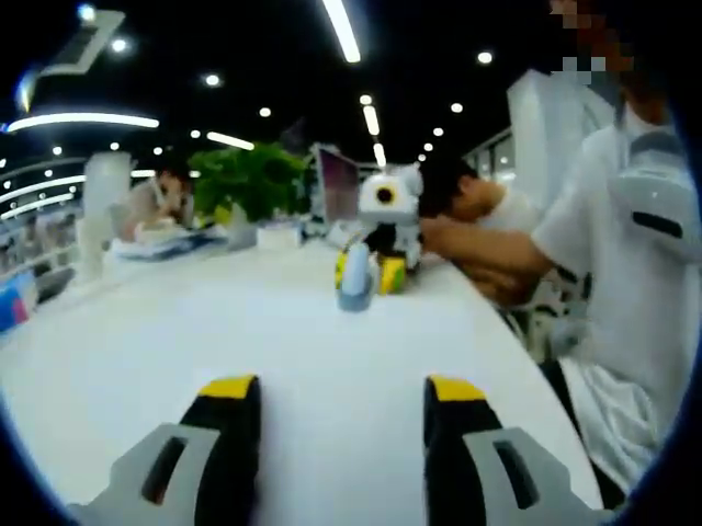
which farther the punch @ [353, 279] vs the spot at pixel [428, 416] = punch @ [353, 279]
farther from viewpoint the spot at pixel [231, 410] vs the table @ [165, 340] = table @ [165, 340]
farther from lens, the spot at pixel [248, 356] or the spot at pixel [270, 240] = spot at pixel [270, 240]
